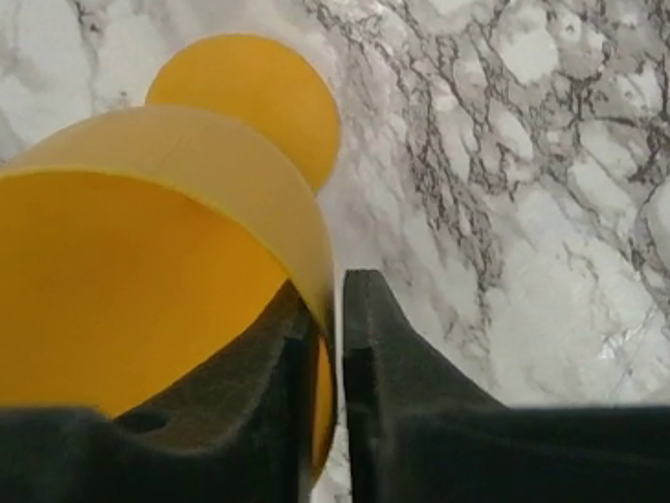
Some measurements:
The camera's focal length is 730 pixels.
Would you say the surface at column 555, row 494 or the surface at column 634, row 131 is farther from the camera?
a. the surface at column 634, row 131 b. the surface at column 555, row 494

a. the surface at column 634, row 131

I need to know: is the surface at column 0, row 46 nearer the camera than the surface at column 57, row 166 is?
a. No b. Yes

a. No

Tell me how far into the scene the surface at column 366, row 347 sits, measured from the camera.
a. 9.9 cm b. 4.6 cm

a. 9.9 cm

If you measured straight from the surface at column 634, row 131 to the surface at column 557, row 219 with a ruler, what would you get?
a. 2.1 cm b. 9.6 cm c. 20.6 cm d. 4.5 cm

d. 4.5 cm

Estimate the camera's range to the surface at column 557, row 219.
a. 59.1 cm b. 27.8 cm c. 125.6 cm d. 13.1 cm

b. 27.8 cm

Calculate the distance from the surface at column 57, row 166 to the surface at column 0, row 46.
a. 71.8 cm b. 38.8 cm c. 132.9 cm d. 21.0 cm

d. 21.0 cm

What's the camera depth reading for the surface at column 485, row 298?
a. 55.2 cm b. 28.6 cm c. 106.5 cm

b. 28.6 cm

